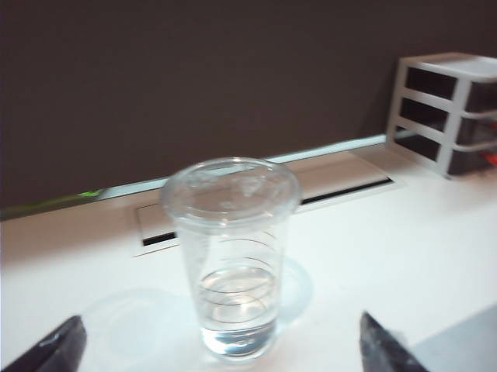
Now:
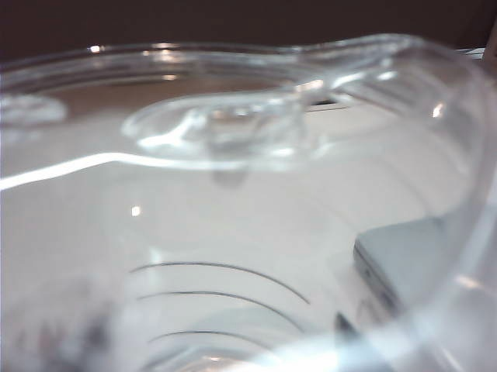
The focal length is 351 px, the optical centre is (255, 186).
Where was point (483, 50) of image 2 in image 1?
[383, 136]
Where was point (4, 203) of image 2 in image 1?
out of view
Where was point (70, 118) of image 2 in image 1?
out of view
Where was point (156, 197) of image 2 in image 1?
out of view
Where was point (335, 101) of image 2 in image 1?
hidden
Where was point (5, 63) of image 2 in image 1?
out of view
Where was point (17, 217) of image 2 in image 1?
out of view
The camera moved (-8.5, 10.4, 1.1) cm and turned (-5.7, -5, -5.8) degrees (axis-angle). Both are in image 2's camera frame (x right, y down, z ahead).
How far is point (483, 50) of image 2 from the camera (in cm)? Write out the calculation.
Same point in image 1: (383, 136)
Lens distortion: small
Corrected for the turn = (383, 136) rotated by (5.7, 5, 5.8) degrees = (428, 113)
Parallax in y = 113 - 50 = 63 px
Pixels from centre = 113 - 186 = -73 px
Depth = (focal length × move down - pixels from centre × move ahead) / parallax = (351 × 10.4 - (-73) × 1.1) / 63 = (3650.4 - (-80.3)) / 63 = 3730.7 / 63 = 59.2 cm
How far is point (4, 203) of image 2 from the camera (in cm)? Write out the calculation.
Same point in image 1: out of view, so can't triangulate
Depth by eye ≈ 26.5 cm
